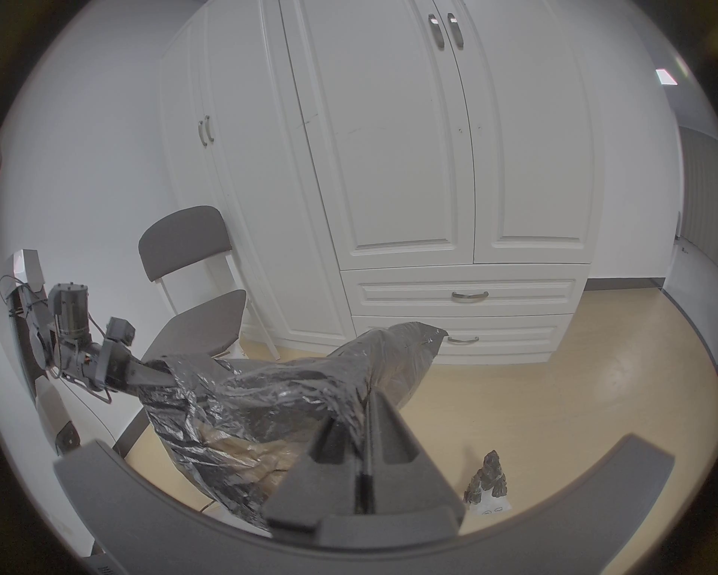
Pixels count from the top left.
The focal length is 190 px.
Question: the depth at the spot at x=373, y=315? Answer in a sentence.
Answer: I'd say 26.8 inches.

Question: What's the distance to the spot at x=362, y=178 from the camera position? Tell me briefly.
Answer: About 17.9 inches from the camera.

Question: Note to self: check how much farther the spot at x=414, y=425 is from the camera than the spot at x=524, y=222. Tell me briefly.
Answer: 6.2 inches, approximately.

